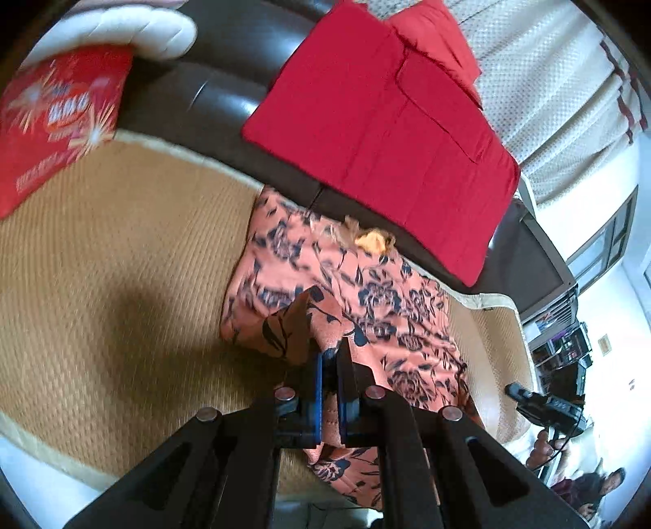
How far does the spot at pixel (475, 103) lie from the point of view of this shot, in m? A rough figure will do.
approx. 0.53m

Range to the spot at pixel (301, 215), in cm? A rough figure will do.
approx. 38cm

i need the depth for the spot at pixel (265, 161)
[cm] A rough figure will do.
approx. 43cm

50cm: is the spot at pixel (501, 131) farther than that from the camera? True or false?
true

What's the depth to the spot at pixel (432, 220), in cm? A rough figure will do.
approx. 60cm

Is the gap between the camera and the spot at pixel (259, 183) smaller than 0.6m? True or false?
true

